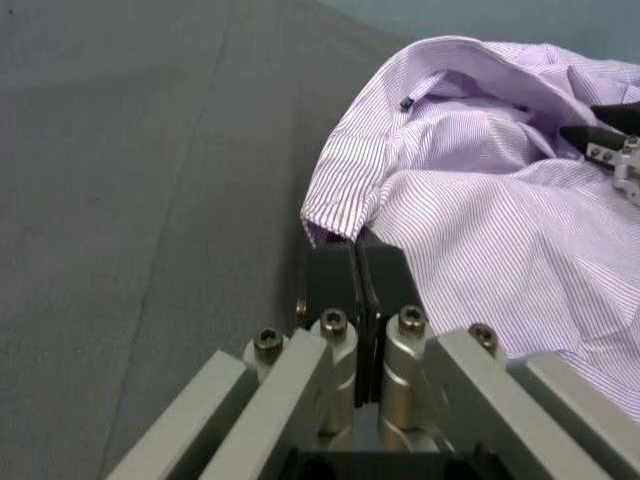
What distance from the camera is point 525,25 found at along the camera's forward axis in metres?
0.559
